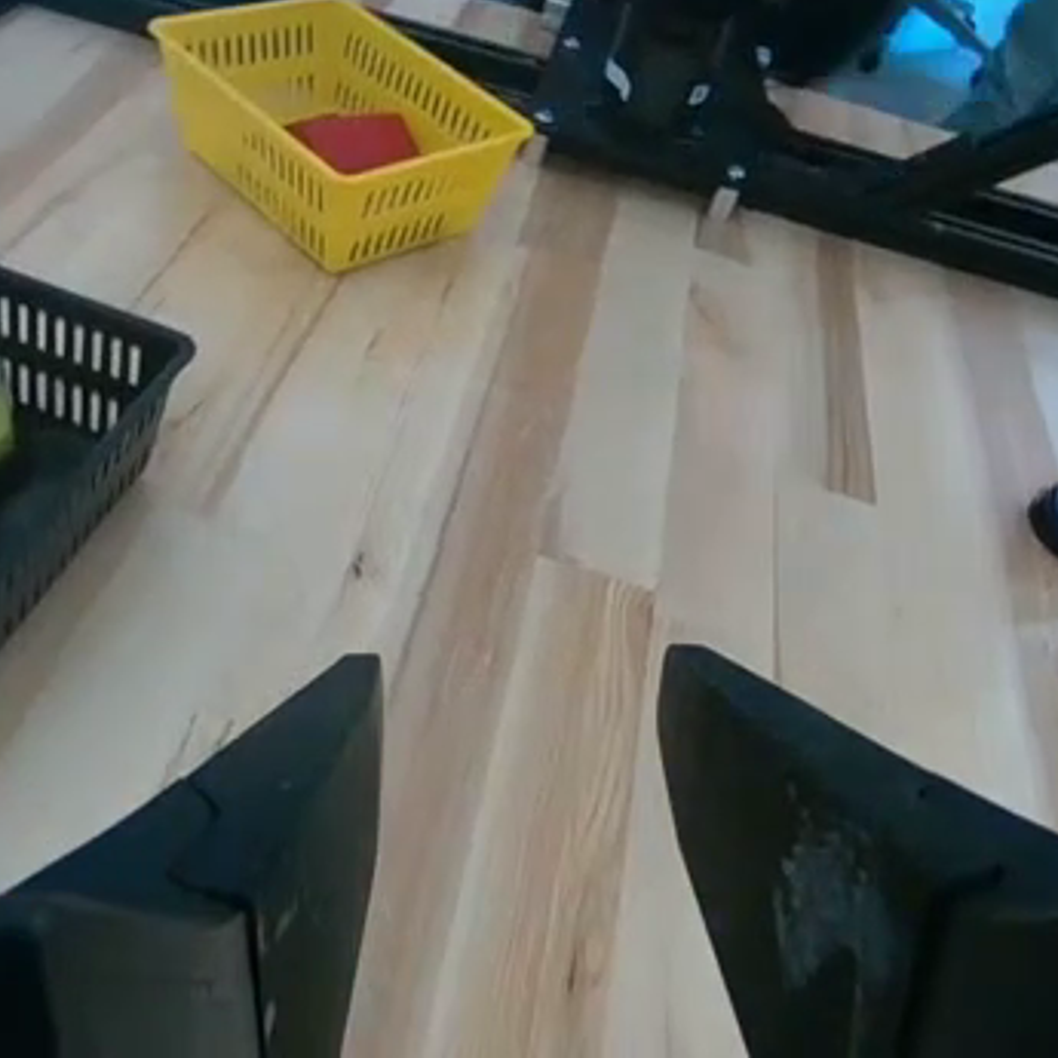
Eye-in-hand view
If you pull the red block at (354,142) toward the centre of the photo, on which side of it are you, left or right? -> right
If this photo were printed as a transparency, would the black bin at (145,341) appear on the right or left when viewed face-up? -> left
